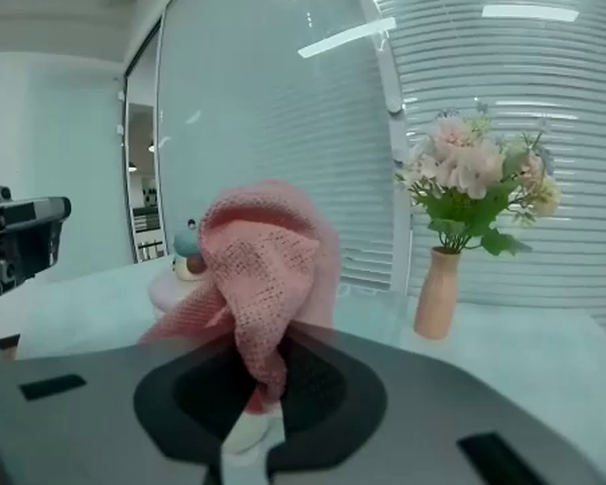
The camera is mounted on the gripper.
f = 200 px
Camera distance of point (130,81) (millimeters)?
1115
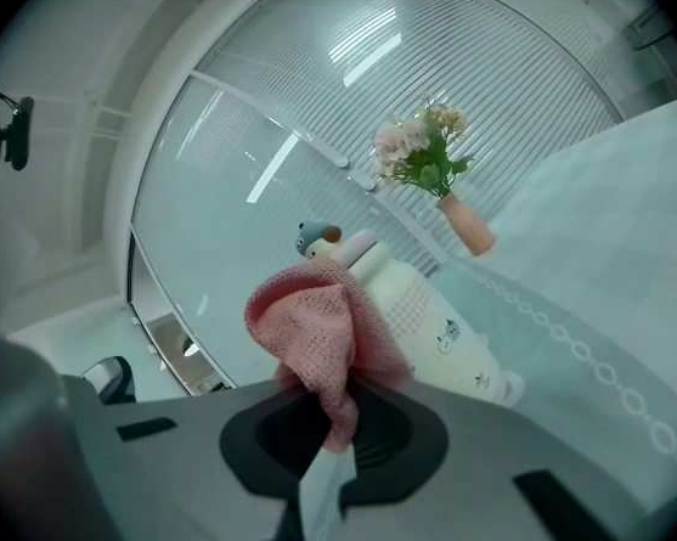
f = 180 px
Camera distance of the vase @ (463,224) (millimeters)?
303
